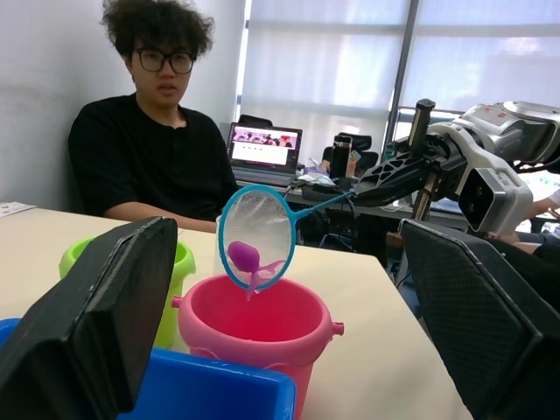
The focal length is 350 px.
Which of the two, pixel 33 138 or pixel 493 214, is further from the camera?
pixel 33 138

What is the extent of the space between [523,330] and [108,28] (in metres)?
1.01

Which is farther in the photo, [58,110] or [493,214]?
[58,110]

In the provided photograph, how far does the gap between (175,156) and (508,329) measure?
3.283 feet

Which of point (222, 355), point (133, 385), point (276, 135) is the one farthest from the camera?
point (276, 135)

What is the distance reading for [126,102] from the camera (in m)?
0.94

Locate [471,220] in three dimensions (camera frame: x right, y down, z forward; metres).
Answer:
(0.157, 0.011, 0.268)

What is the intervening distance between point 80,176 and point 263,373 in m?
0.84

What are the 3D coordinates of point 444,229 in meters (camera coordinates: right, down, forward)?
(0.043, 0.006, 0.085)

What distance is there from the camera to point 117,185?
0.88m

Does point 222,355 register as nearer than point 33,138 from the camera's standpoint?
Yes

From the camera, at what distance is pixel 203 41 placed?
88.9cm

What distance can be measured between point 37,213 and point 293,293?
2.238 feet

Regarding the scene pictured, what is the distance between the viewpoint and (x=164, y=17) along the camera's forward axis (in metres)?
0.83

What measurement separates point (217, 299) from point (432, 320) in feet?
0.78

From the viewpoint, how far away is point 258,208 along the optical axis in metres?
0.26

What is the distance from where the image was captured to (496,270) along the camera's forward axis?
0.07 metres

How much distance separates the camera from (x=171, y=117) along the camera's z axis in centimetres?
98.3

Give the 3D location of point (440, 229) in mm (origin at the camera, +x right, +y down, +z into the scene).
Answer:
(42, 6, 85)

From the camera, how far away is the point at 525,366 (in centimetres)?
5.9

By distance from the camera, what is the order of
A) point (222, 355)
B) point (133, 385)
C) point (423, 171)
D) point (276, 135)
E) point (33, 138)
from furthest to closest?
1. point (276, 135)
2. point (33, 138)
3. point (423, 171)
4. point (222, 355)
5. point (133, 385)

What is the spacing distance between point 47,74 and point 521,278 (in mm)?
1030

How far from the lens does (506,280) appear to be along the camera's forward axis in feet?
0.21
